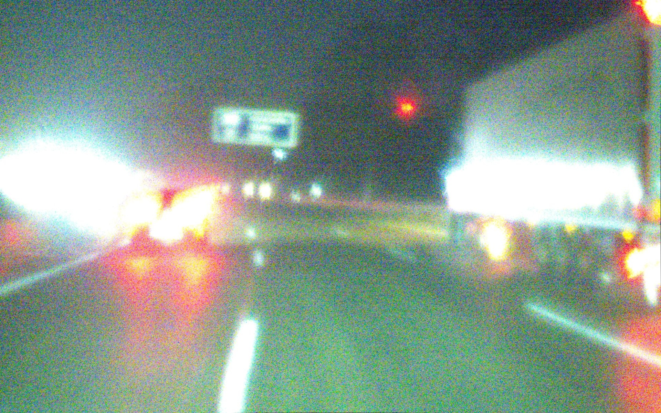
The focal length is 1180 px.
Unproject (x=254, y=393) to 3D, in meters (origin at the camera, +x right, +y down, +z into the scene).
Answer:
(-0.57, 1.46, 9.08)

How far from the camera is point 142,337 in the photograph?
1256 cm

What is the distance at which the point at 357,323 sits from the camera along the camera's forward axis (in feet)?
46.7

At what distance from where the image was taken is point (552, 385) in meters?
9.48

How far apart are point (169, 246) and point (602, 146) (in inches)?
521

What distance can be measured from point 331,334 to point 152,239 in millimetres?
15716

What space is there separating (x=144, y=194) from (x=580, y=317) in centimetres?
1584

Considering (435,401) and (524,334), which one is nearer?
(435,401)

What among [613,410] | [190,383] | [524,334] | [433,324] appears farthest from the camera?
[433,324]

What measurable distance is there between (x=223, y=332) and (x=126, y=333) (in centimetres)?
108

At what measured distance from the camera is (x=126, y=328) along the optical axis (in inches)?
517

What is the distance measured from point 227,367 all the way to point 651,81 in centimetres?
658

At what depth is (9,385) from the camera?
9.41m

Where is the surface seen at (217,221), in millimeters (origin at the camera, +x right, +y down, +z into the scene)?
(-2642, 464, 28033)

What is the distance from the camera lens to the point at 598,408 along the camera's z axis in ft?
27.8

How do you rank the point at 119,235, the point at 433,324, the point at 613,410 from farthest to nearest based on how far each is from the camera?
the point at 119,235 > the point at 433,324 > the point at 613,410

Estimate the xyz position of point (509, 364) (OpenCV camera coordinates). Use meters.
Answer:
(1.62, 1.44, 10.55)

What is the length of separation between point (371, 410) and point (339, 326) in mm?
4824

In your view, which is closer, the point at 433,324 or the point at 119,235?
the point at 433,324

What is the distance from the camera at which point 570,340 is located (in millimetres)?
12387

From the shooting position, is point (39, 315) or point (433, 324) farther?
point (39, 315)

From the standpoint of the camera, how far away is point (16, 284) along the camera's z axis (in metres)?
19.3

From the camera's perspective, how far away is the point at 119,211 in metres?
27.8
